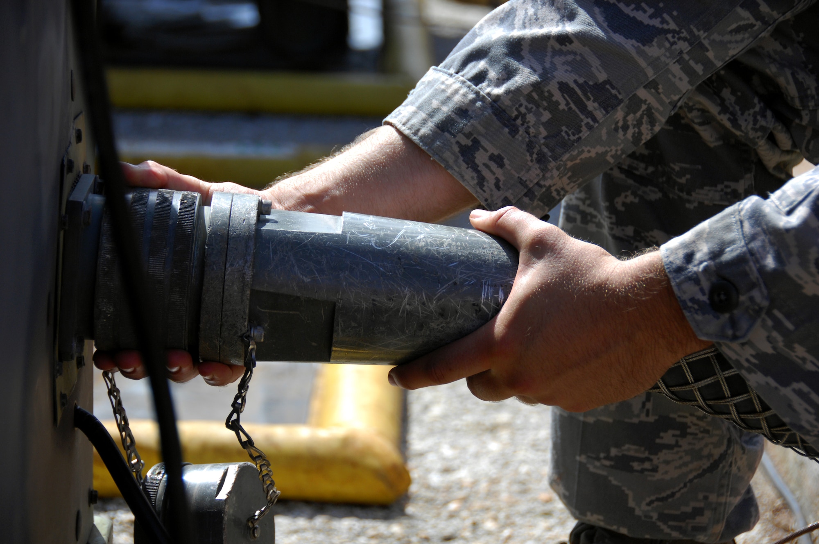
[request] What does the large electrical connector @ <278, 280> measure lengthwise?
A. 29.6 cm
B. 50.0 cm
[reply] A
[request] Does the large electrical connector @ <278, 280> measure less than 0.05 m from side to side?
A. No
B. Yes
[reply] A
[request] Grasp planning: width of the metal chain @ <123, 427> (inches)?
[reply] 0.3 in
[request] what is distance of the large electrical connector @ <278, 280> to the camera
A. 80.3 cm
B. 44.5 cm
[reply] A
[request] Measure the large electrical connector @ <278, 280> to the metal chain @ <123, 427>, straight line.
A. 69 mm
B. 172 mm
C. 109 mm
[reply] B
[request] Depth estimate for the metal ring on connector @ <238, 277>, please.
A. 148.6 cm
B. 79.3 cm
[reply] B
